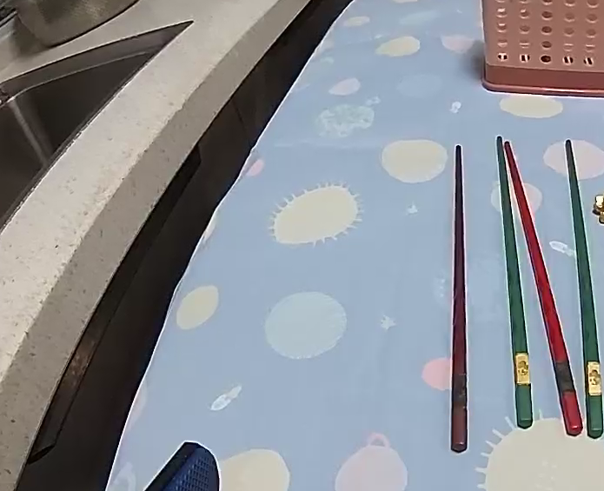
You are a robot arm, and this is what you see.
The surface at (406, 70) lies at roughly 50 cm from the camera.
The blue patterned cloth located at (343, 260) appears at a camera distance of 34 cm.
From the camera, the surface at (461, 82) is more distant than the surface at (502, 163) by 10 cm.
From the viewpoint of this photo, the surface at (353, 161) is 41 cm away.
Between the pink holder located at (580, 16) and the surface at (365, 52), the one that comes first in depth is the pink holder located at (580, 16).
